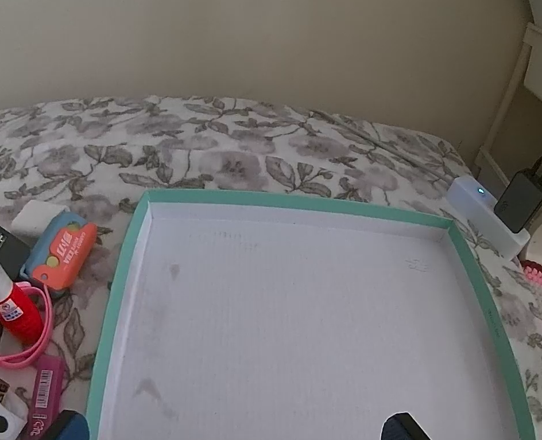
[request] what is distance between the green-rimmed box lid at (491, 302) and the empty teal tray at (126, 273)
I need it in cm. Answer in JSON.
[reply] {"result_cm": 29.6}
[request] What's the camera's distance to the empty teal tray at (126, 273)? I need it in cm. Answer in JSON.
[reply] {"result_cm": 23.4}
[request] Which one is more in the foreground, point (218, 65) or the green-rimmed box lid at (491, 302)? Answer in JSON.
[reply] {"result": "green-rimmed box lid at (491, 302)"}
[request] If you measured from the camera, would point (370, 172) or point (476, 266) be closer? Answer in JSON.
[reply] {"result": "point (476, 266)"}
